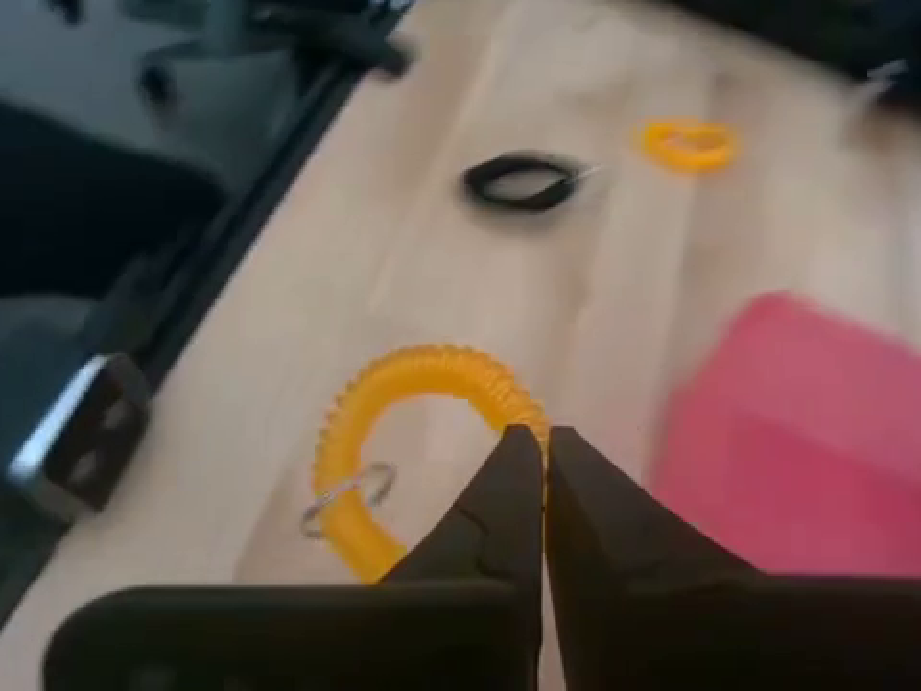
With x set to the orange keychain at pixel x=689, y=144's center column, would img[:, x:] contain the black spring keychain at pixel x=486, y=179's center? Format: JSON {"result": "no"}
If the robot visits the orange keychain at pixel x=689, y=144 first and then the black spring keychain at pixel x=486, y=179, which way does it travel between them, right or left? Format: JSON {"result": "left"}
